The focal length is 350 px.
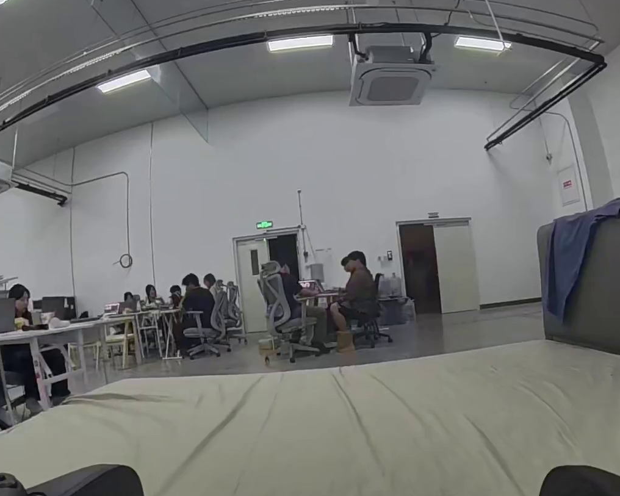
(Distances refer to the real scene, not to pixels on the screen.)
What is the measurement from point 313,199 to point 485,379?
674.6cm

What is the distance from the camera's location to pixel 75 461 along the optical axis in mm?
558

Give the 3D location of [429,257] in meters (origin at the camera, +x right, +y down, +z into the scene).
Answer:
(2.566, 0.160, 7.215)

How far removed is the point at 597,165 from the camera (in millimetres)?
5886

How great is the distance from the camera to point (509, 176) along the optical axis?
732.9 cm

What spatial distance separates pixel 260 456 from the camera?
0.601 meters

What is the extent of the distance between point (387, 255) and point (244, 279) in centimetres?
308.1

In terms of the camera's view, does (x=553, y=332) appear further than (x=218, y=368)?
No

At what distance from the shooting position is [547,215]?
7.169 metres

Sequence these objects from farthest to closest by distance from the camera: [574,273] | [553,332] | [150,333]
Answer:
[150,333], [553,332], [574,273]

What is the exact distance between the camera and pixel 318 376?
1.192 m

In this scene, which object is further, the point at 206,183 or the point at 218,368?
the point at 206,183

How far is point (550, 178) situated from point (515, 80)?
2.580 metres

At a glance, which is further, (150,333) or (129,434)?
(150,333)

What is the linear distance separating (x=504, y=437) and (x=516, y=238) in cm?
797.5

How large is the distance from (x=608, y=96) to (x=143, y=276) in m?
11.279

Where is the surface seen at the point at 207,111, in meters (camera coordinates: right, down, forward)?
(-2.465, -3.315, 7.860)

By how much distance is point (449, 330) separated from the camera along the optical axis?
5.091 metres

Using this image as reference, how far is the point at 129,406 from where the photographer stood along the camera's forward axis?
37.58 inches

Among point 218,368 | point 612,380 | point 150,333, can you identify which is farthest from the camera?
point 150,333

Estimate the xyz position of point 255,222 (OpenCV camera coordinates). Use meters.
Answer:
(-1.178, -0.565, 7.475)

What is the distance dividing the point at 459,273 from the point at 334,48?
536.0 centimetres

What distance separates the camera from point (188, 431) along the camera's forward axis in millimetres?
751
